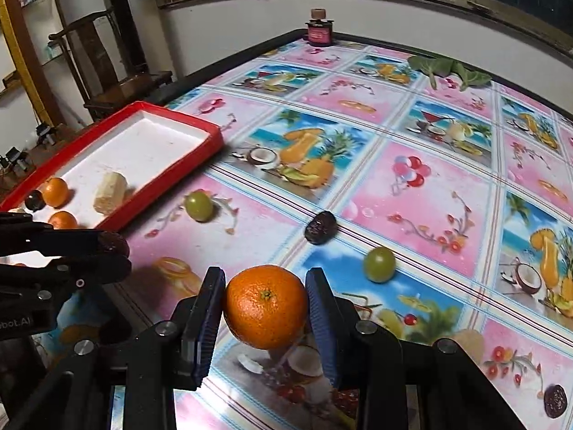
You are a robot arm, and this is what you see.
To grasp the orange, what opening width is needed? about 33 mm
